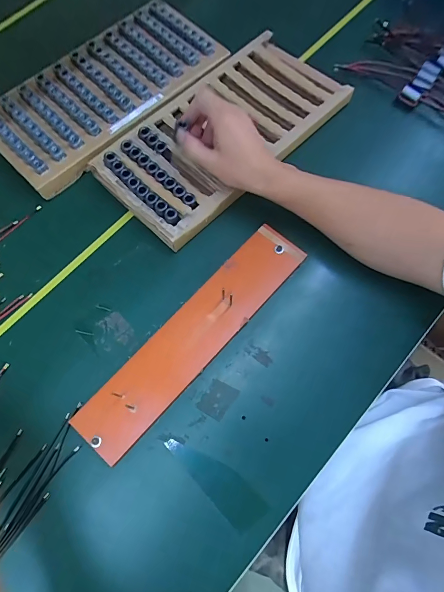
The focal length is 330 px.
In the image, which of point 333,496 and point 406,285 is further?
point 406,285

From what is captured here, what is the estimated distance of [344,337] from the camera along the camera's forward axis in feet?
1.35

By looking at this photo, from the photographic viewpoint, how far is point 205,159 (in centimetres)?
42.8

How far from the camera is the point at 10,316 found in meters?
0.41

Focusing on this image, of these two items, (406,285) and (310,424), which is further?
(406,285)

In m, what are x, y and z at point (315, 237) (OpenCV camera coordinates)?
(0.119, -0.071, 0.444)

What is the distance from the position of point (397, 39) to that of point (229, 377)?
587 mm

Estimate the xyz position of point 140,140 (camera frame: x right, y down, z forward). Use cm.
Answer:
(-11.3, -21.0, 48.9)

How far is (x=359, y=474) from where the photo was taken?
0.38 metres

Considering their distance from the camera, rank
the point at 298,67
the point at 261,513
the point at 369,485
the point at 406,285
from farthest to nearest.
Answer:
the point at 298,67, the point at 406,285, the point at 369,485, the point at 261,513

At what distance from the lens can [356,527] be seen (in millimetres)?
327

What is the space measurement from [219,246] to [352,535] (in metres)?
0.37

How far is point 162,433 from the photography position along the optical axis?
1.176ft

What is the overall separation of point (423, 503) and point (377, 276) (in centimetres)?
25.9

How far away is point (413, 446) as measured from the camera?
36.7 cm

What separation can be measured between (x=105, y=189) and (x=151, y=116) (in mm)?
121

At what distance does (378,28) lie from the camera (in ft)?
1.93

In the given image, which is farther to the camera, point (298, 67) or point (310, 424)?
point (298, 67)

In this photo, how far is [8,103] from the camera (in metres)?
0.51

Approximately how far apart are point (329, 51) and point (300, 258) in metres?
0.36

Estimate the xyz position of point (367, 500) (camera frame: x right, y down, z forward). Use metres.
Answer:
(0.161, 0.228, 0.347)

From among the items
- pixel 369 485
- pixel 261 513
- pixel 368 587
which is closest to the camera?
pixel 368 587

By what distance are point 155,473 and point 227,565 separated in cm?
11.7
